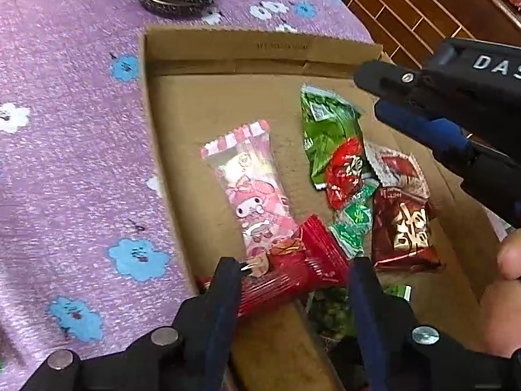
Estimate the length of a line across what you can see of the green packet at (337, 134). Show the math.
Physical span ≈ 3.6 cm
Opposite edges: (303, 137), (360, 133)
Span in pixels = √((360 - 303)² + (137 - 133)²) = 57 px
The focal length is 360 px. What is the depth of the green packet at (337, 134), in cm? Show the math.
Distance from the camera = focal length × physical span / span in pixels = 360 × 3.6 / 57 = 22.7 cm
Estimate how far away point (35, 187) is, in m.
0.14
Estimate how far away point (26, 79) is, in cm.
16.8
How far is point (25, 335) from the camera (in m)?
0.10
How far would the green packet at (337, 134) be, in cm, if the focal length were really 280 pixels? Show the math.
Distance from the camera = focal length × physical span / span in pixels = 280 × 3.6 / 57 = 17.7 cm
